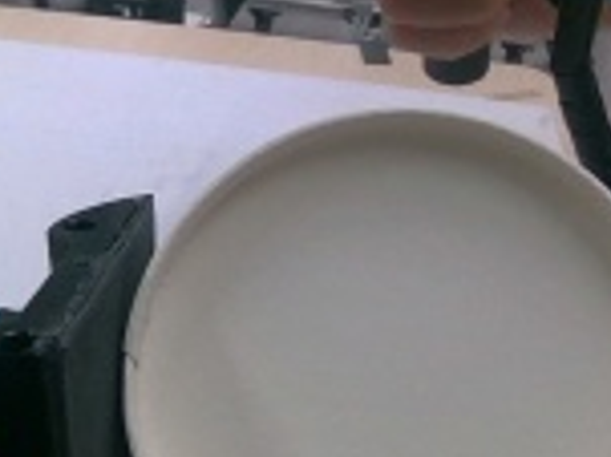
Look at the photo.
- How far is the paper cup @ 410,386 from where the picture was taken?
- about 0.079 m
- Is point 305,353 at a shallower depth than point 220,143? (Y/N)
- Y
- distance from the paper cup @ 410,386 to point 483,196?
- about 0.018 m
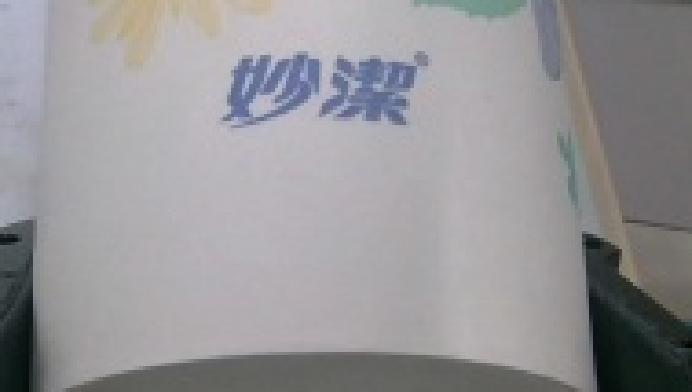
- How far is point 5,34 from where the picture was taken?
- about 0.263 m
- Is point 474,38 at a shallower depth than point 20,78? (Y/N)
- Y
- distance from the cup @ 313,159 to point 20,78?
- about 0.224 m
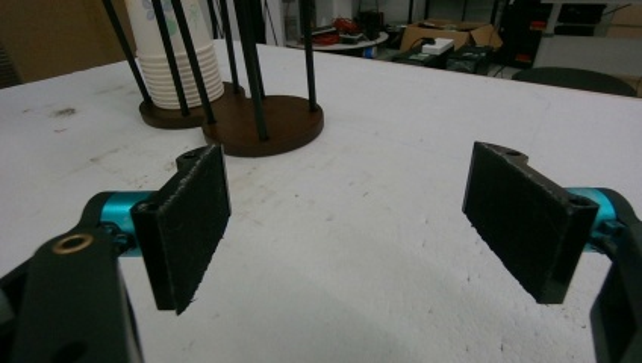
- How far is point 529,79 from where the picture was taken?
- about 0.995 m
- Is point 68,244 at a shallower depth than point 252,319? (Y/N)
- Y
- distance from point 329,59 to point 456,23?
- about 2.321 m
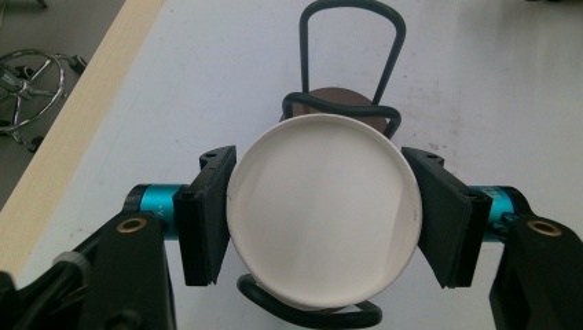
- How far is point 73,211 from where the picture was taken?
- about 0.284 m
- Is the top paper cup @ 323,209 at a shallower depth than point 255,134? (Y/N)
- Y
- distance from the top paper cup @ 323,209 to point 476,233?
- about 0.037 m
